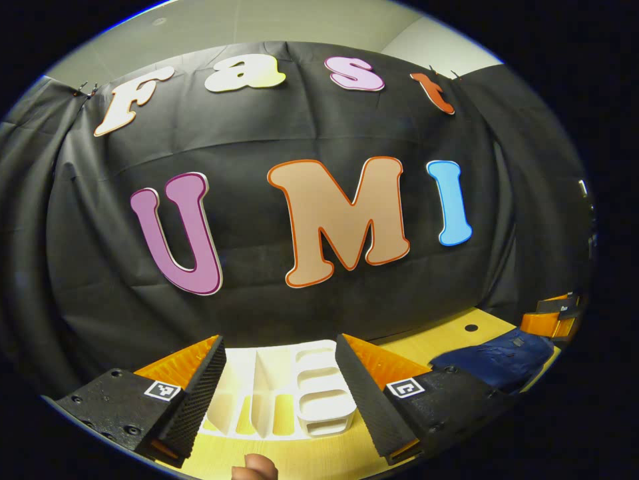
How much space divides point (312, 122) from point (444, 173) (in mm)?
404

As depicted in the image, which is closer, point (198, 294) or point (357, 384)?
point (357, 384)

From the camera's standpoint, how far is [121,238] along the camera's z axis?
359 millimetres

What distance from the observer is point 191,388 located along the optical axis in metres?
0.058

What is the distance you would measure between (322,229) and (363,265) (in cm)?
14.1

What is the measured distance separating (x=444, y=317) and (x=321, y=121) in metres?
0.759

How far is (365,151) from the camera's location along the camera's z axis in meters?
0.443

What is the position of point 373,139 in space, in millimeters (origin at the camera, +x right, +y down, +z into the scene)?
(143, -273, 446)

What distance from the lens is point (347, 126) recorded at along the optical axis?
1.404 ft

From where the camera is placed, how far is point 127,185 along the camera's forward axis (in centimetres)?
33.6

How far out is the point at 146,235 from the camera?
14.72 inches

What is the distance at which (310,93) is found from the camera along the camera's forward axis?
39.7 cm

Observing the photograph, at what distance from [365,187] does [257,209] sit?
23.9 cm

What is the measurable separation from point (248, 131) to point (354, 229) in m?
0.333

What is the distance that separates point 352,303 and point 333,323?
0.078 m

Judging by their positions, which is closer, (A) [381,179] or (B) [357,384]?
(B) [357,384]

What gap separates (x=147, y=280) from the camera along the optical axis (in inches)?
15.41

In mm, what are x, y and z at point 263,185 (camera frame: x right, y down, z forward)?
(-111, -126, 401)

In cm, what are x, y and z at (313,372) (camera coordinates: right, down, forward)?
(0.2, 28.9, 33.4)

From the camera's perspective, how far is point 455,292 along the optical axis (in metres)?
0.576
